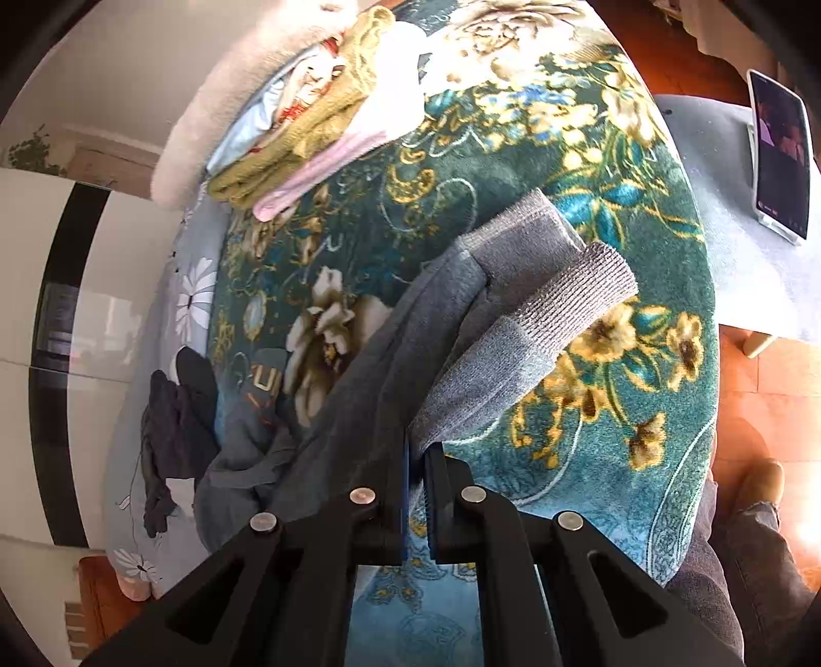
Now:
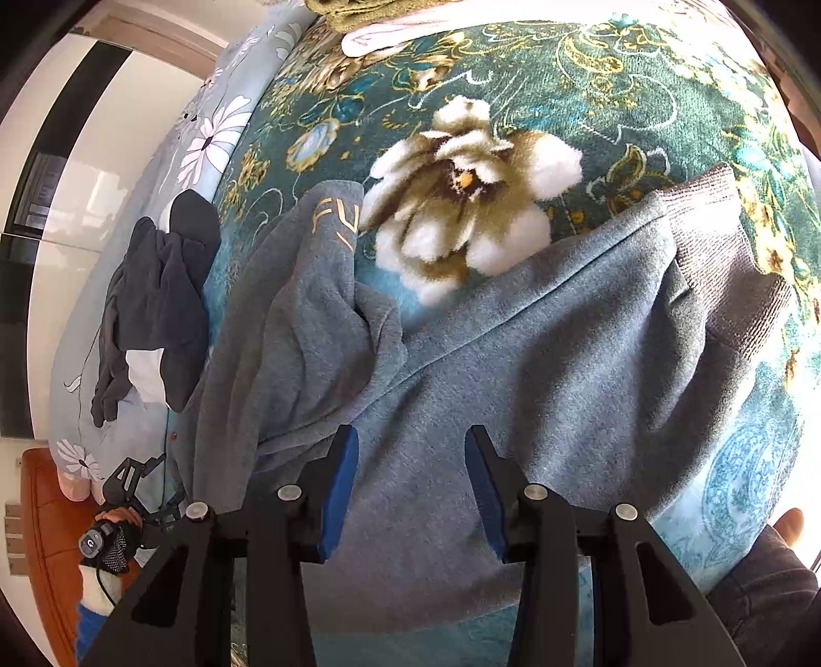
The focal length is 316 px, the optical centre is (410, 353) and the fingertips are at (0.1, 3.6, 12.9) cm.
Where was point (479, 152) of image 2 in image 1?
[336, 325]
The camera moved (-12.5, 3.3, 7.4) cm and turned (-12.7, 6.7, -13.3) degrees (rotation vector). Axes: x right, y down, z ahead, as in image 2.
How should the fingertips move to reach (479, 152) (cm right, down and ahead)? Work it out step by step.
Match in image 1: (336, 325)
Lens distortion: too large to triangulate
Estimated depth ≈ 17.3 cm
Right of the camera ≈ 4.5 cm
Down from the camera ≈ -13.2 cm
From the fingertips = (right, down, depth) - fingertips = (4.5, -13.2, 17.3) - (0.1, 3.6, 12.9) = (4.4, -16.8, 4.4) cm
Would the fingertips close on that exact spot? no
